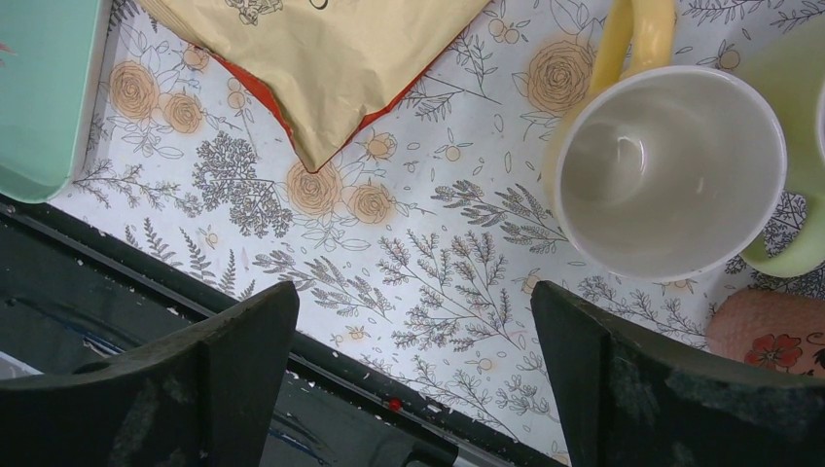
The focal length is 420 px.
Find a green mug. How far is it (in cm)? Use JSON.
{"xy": [783, 72], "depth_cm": 16.4}
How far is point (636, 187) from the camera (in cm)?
25.1
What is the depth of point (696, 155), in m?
0.193
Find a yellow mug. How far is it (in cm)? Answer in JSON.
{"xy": [663, 174], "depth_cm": 23.0}
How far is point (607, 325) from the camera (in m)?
0.098
